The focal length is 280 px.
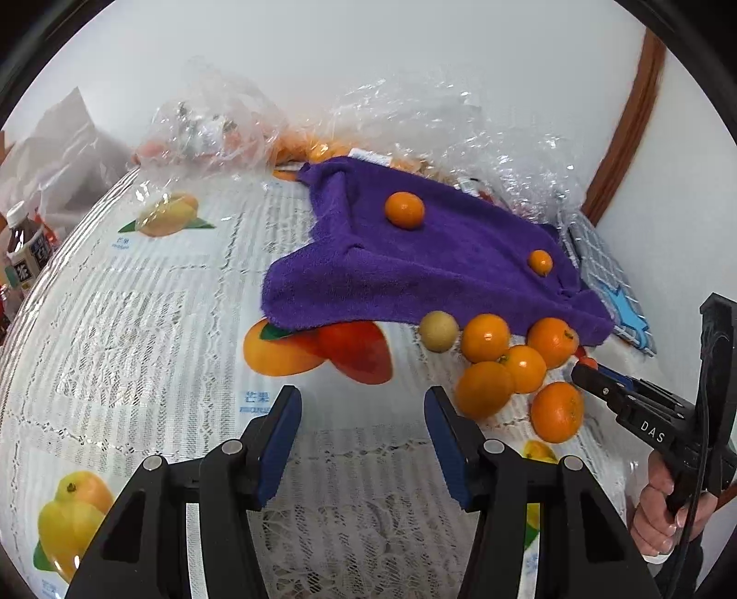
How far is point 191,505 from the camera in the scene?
8.0 centimetres

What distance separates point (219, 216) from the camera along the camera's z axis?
20.9 cm

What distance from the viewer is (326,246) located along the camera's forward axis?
0.155 metres

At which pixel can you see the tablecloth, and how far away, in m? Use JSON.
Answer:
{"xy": [138, 323], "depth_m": 0.125}

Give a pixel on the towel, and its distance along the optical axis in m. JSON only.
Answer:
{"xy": [415, 272], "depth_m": 0.168}

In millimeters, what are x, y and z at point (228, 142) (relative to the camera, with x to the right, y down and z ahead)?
(-145, -190, 234)

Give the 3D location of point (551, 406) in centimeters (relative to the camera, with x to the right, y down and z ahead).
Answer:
(11.8, 5.5, 14.5)

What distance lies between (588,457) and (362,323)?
0.678 feet

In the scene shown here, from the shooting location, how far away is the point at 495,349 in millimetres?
164

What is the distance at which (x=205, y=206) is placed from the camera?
21.4 cm

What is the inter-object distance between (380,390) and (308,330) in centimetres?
5.2

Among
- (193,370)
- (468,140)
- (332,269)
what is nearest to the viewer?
(193,370)

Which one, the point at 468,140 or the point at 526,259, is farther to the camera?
the point at 468,140

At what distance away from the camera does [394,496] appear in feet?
0.359

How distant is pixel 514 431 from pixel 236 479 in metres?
0.160

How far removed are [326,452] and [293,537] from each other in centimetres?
4.2

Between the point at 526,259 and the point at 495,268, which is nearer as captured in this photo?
the point at 495,268

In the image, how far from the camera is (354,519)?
0.098 metres

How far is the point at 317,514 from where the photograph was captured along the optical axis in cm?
9.6
